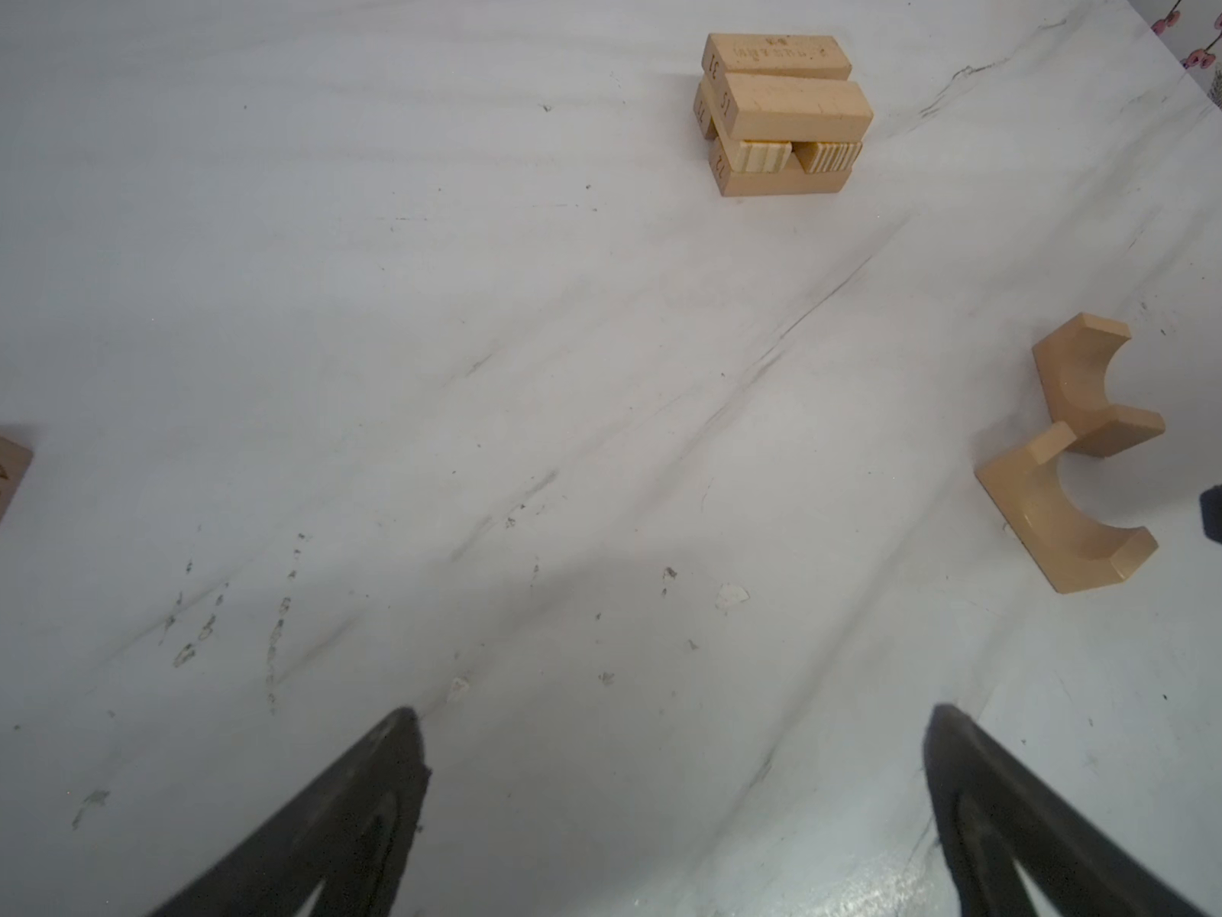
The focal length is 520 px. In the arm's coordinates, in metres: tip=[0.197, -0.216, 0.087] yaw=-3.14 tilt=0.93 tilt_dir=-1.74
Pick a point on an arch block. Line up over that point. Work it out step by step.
Arch block: at (1090, 380)
Where the gripper would land: (612, 729)
Offset right in the picture: about 0.237 m
Offset up in the picture: about 0.148 m
Picture right, in the arm's axes = (cos(yaw), sin(yaw)) = (cos(-3.14), sin(-3.14)) = (-1.000, -0.002)
Picture up, in the arm's axes = (-sin(yaw), cos(yaw)) = (0.002, -1.000)
Move = offset right * picture right + offset up * picture up = 0.237 * (-1.000, -0.002) + 0.148 * (0.002, -1.000) = (-0.237, -0.148) m
Target = tip + move = (0.197, -0.216) + (-0.237, -0.148) = (-0.040, -0.364) m
Length of the move = sqrt((-0.237)^2 + (-0.148)^2) = 0.279 m
Lined up to begin with (within 0.02 m)? 0.279 >= 0.02, so no
